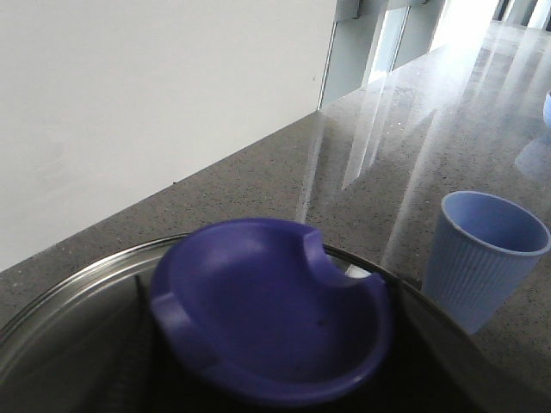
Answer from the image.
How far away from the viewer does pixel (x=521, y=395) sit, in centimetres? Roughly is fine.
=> 6 centimetres.
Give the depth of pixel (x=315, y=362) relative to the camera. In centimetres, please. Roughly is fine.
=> 9 centimetres.
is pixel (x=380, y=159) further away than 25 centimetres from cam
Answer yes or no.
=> Yes.
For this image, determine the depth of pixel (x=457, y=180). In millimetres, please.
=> 605 millimetres.
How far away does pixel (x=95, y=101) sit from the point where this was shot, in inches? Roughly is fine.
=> 14 inches.
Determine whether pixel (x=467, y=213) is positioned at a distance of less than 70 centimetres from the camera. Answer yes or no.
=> Yes.
